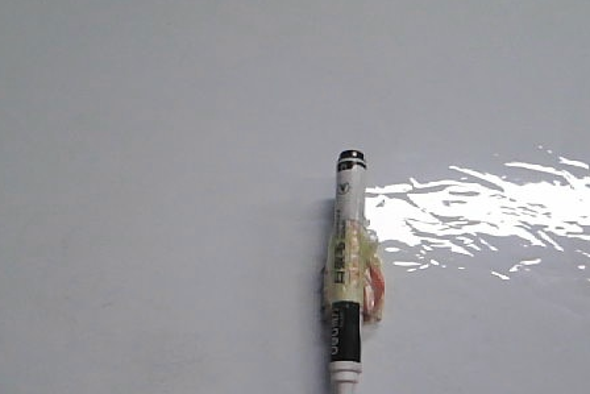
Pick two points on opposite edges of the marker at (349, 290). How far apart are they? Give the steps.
Real span ~ 1.6 cm
Edges: (327, 289), (363, 291)
Span in pixels = sqrt((363 - 327)**2 + (291 - 289)**2) = 36 px
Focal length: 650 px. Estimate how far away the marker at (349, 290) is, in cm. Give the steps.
Depth = focal length * real span / span in pixels = 650 * 1.6 / 36 = 28.9 cm
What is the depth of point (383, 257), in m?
0.330
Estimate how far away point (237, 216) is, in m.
0.337
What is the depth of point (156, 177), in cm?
34.4
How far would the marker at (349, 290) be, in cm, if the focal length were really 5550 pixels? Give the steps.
Depth = focal length * real span / span in pixels = 5550 * 1.6 / 36 = 246.7 cm
